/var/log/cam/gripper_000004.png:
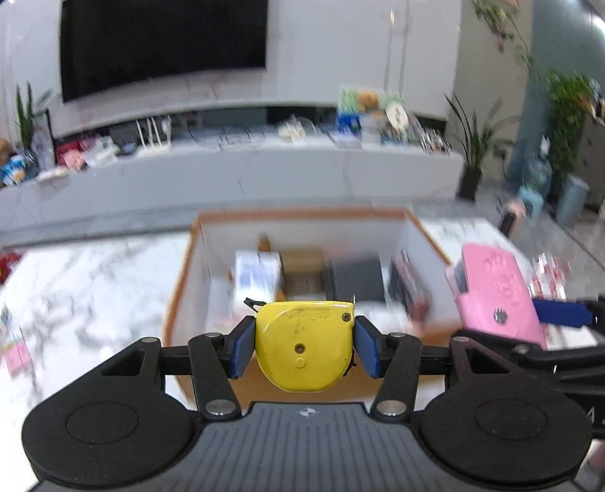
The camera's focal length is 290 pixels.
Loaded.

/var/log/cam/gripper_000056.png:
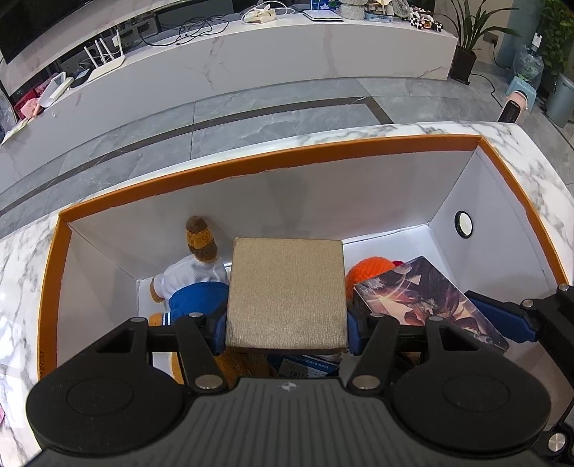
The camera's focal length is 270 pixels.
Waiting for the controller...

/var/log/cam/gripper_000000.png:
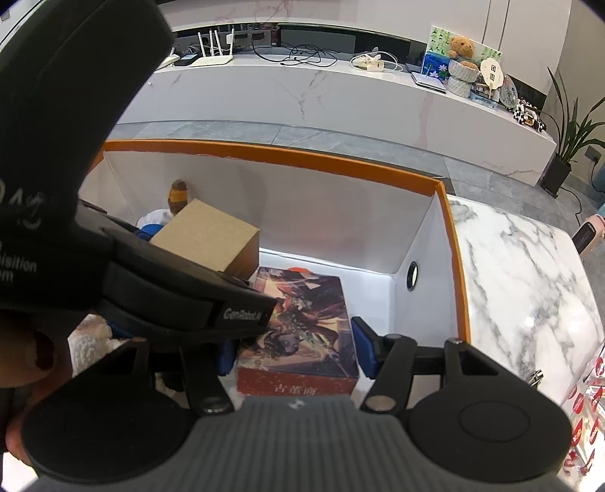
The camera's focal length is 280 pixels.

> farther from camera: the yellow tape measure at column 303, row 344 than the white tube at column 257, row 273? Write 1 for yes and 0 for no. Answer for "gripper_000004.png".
0
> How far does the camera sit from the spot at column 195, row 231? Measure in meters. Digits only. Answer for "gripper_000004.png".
0.325
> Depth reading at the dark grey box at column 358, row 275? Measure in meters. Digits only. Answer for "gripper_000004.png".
0.340
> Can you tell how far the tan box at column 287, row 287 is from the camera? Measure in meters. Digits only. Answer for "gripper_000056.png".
0.123
